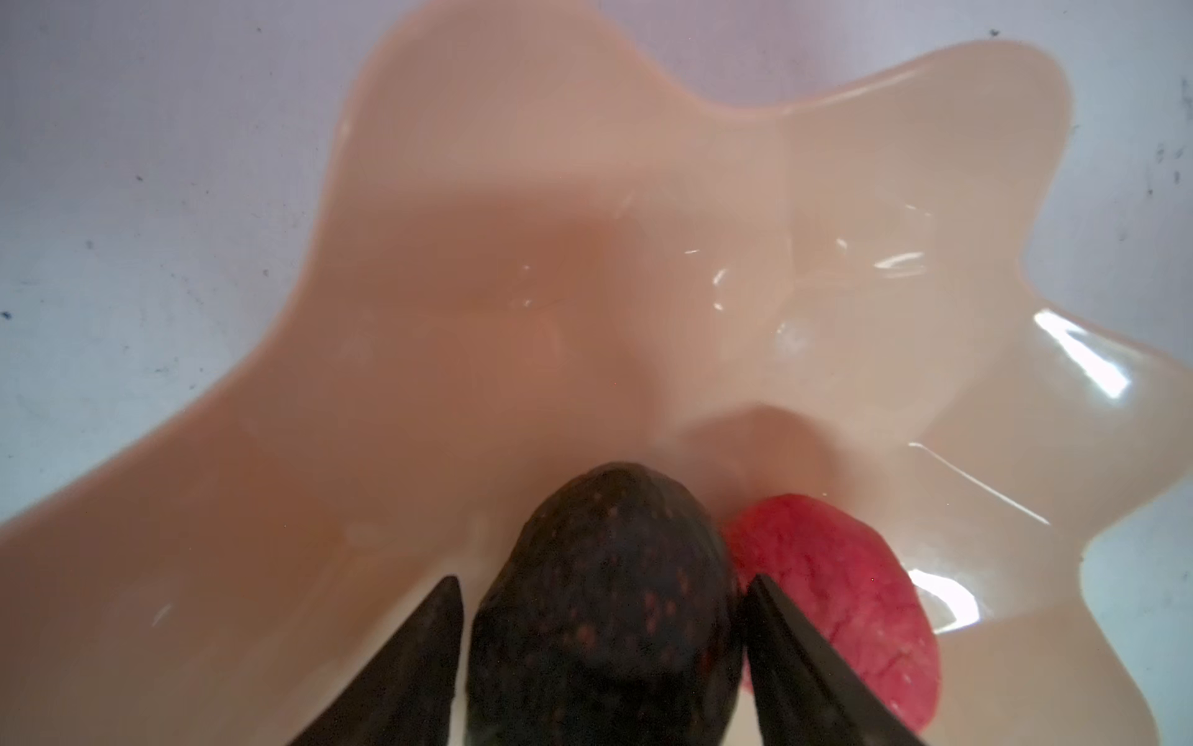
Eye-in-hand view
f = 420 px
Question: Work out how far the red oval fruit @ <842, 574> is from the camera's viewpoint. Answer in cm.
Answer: 10

